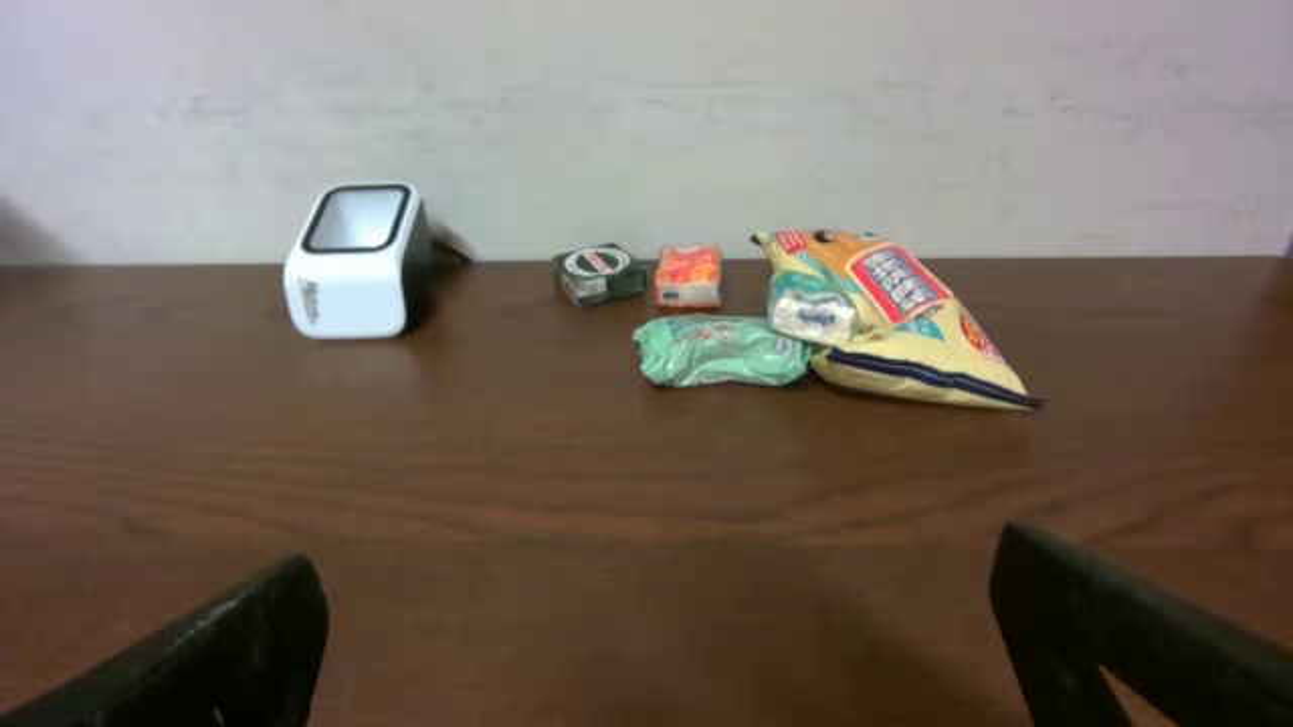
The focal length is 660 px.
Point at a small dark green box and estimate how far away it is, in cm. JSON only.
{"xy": [599, 273], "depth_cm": 52.0}
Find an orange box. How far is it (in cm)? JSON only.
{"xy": [689, 273], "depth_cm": 50.3}
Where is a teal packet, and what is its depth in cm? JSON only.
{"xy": [702, 350], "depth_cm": 41.4}
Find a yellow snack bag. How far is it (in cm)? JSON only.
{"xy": [918, 354], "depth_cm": 37.8}
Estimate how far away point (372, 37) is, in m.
0.519
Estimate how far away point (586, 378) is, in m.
0.443
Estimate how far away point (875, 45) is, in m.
0.500
